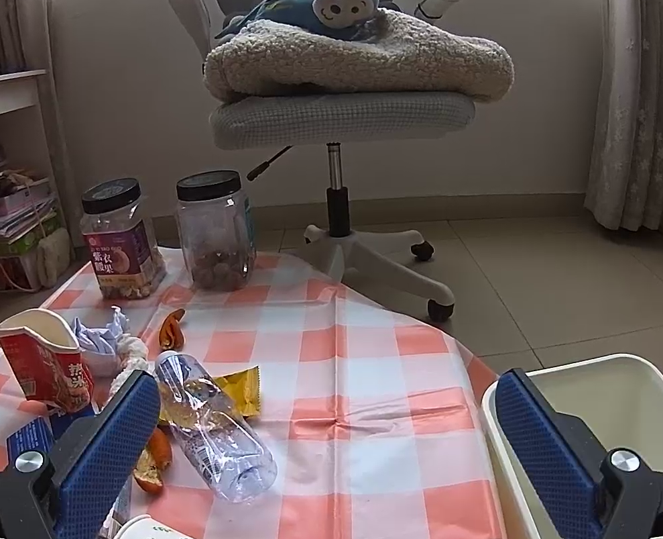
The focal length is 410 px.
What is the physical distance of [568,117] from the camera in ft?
4.237

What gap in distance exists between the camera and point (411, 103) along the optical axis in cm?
62.3

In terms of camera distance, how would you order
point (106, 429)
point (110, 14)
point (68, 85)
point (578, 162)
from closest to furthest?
point (106, 429)
point (110, 14)
point (68, 85)
point (578, 162)

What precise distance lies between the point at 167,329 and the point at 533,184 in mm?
1408

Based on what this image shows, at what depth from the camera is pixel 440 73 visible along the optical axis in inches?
24.38

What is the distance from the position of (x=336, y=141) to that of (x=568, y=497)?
24.84 inches

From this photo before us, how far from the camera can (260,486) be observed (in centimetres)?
28.8

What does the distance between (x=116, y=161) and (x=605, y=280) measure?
1680 millimetres

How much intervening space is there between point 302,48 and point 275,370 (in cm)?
47.9

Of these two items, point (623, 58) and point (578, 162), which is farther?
point (578, 162)

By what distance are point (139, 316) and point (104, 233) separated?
12.9cm

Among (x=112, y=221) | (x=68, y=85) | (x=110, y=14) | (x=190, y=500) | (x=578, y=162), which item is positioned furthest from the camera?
(x=578, y=162)

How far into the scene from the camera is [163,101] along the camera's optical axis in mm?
1266

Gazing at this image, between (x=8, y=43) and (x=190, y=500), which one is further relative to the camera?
(x=8, y=43)

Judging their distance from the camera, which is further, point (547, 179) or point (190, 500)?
point (547, 179)

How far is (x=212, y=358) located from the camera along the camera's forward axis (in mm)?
453

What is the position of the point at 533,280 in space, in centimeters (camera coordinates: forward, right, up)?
(104.8, 55.7, -3.2)

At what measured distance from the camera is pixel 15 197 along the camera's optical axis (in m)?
1.067

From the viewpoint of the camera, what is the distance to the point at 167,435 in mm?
347

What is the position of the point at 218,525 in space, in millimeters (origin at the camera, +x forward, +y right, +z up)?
(264, -86, -197)

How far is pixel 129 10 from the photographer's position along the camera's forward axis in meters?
1.111

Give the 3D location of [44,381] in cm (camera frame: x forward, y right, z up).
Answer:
(35.2, -30.6, -12.1)

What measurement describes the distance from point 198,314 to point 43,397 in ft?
0.781
